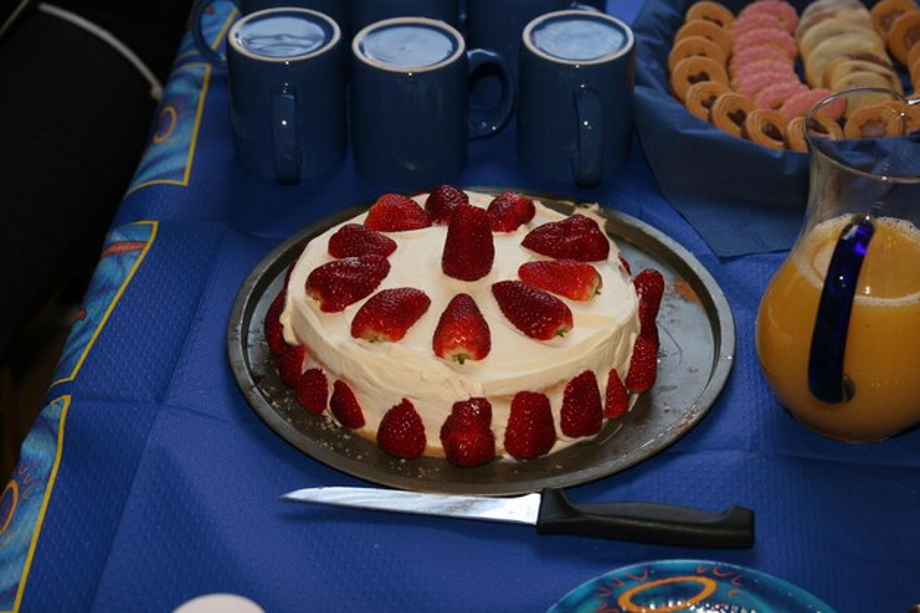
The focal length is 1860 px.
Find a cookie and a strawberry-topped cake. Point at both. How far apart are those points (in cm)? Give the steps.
Cookie: at (839, 50), depth ≈ 147.5 cm
Strawberry-topped cake: at (466, 327), depth ≈ 111.8 cm
Offset in the image plane ≈ 36.6 cm
Depth offset = 147.5 - 111.8 = 35.7 cm
Total distance = √(offset in the image plane² + depth offset²) = √(36.6² + 35.7²) = 51.1 cm
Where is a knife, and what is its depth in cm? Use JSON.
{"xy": [559, 515], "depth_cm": 106.6}
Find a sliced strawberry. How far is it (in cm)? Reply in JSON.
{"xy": [569, 240], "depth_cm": 119.9}
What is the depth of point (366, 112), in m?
1.36
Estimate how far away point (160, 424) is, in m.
1.16
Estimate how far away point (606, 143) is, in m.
1.38
